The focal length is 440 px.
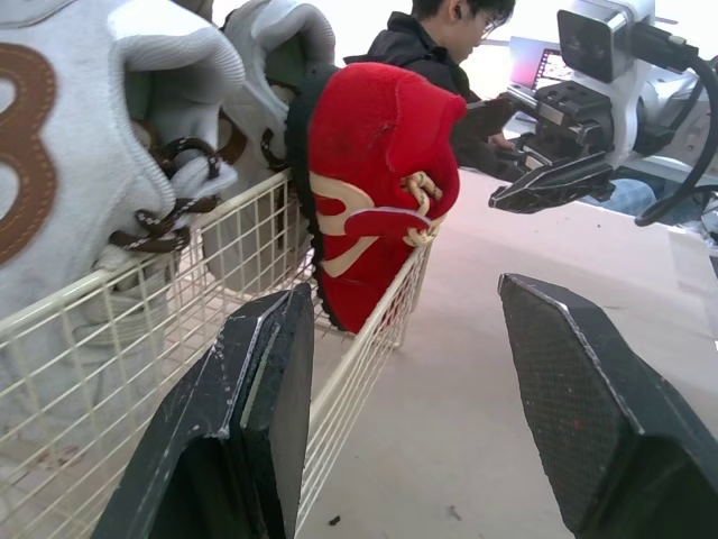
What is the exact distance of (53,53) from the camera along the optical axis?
0.126 m

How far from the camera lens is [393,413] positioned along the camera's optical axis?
0.270 m

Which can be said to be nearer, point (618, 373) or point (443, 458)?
point (618, 373)

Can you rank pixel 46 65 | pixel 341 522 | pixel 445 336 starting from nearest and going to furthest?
pixel 46 65 < pixel 341 522 < pixel 445 336

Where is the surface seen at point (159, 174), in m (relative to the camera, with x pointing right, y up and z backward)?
(-0.059, 0.027, -0.131)

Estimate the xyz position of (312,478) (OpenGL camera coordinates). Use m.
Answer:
(-0.024, -0.108, -0.224)

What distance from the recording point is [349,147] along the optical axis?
7.98 inches

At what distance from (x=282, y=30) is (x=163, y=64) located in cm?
9.2

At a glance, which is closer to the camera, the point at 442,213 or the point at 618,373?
the point at 618,373

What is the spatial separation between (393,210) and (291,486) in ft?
0.521

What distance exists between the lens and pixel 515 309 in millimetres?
97

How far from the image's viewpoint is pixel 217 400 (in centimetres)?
6.1

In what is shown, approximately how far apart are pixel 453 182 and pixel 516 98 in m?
0.102

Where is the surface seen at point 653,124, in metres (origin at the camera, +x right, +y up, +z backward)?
(0.173, 0.084, -0.262)

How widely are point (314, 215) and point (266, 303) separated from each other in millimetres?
154

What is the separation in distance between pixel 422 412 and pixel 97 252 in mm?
206

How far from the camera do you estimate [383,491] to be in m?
0.225

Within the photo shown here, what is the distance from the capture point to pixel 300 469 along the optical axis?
7.4cm

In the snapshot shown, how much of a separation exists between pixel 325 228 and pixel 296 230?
38 mm

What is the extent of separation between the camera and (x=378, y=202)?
214 millimetres

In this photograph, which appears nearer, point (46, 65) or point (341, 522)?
point (46, 65)

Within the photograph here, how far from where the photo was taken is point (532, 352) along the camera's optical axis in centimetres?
8.6

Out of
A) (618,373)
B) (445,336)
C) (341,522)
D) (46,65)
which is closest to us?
(618,373)
